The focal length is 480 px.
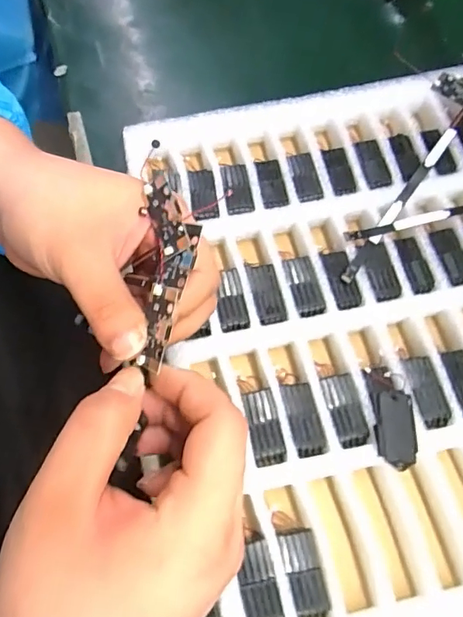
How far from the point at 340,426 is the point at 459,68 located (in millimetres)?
286

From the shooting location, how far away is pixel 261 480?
27.3 centimetres

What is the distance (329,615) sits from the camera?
0.857 feet

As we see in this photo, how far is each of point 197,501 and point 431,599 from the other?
0.17 m

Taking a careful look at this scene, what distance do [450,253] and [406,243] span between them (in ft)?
0.09

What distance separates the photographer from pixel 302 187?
0.33 m

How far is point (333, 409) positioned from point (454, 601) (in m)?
0.11

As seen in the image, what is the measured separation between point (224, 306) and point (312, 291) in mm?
57

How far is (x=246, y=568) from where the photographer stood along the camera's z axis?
258mm

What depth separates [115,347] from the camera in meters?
0.20

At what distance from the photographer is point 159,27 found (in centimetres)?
50.9

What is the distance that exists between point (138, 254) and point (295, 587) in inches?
7.30

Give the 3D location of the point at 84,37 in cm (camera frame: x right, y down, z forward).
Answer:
(-15.7, -28.8, 47.4)

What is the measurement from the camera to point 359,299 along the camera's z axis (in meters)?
0.31

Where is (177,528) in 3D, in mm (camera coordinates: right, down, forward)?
(-20, 73, 166)

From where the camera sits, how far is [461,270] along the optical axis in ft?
1.07

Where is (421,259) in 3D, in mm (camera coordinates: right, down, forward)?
(123, -35, 330)

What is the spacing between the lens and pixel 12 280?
1.178ft
